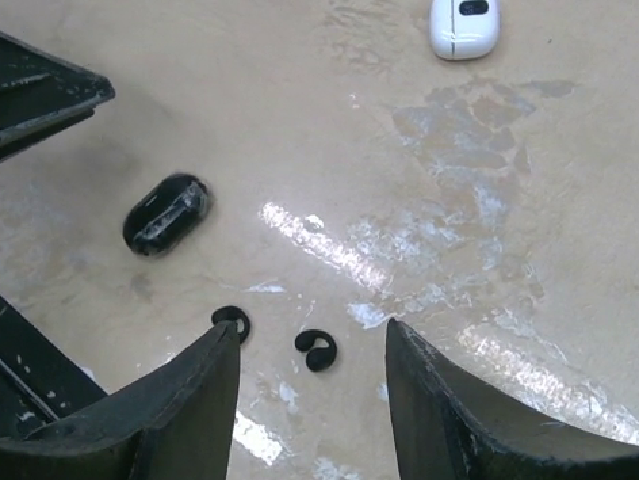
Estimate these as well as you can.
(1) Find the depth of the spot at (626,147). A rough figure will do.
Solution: 32 cm
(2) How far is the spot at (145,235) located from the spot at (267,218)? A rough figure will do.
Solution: 8 cm
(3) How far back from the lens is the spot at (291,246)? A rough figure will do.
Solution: 35 cm
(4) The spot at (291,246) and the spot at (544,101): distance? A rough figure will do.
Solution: 19 cm
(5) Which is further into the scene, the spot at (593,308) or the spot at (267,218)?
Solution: The spot at (267,218)
